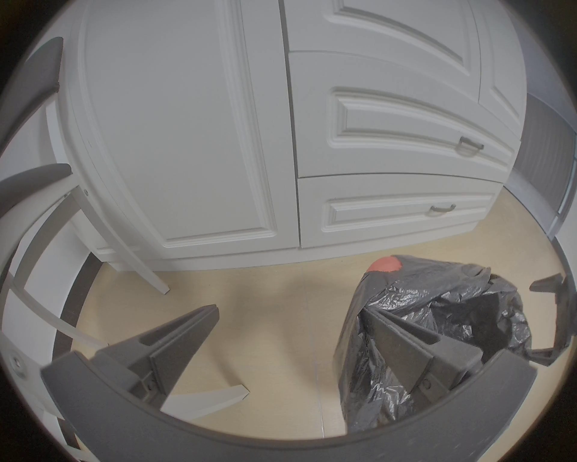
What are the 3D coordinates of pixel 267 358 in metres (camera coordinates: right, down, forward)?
(-0.044, 0.270, 0.273)

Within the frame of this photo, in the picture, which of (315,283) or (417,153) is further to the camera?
(315,283)

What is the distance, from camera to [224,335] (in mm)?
310

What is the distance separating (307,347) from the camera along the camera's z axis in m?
0.285

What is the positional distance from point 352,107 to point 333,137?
5.2 cm

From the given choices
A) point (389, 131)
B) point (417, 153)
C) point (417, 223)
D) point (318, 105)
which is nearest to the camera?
point (318, 105)

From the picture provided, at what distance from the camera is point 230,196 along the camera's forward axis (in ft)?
0.865

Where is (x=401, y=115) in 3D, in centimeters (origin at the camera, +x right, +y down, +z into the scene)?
(17.6, -18.0, 17.3)

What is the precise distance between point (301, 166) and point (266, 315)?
33.1 cm

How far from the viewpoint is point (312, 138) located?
204 mm

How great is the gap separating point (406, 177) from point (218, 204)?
14.52 inches

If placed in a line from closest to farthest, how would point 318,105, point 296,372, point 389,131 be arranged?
point 318,105, point 389,131, point 296,372

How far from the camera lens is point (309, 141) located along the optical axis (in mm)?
208

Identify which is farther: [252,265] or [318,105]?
[252,265]

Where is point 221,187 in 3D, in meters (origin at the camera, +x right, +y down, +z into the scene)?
(-0.115, -0.075, 0.249)

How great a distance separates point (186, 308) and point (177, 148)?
1.302ft

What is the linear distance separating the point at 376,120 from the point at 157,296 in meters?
0.693

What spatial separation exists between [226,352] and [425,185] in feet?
1.906

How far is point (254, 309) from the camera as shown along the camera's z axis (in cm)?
35.4

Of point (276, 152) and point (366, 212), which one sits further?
point (366, 212)

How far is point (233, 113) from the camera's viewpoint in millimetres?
171

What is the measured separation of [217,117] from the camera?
17.1 centimetres

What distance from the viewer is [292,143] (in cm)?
20.8
